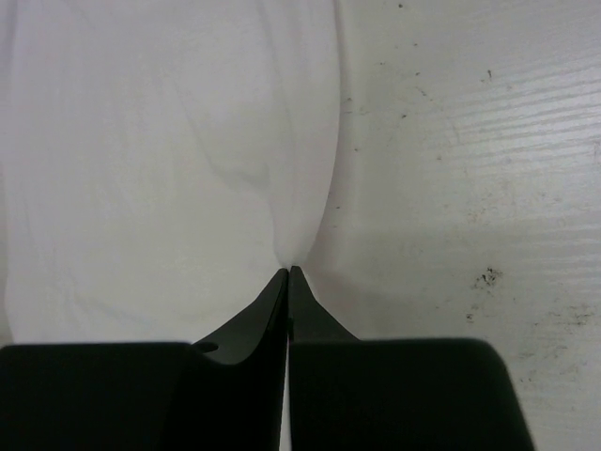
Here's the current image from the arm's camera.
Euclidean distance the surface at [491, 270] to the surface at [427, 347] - 12.9 cm
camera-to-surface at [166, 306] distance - 23.3 cm
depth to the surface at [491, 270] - 14.6 cm
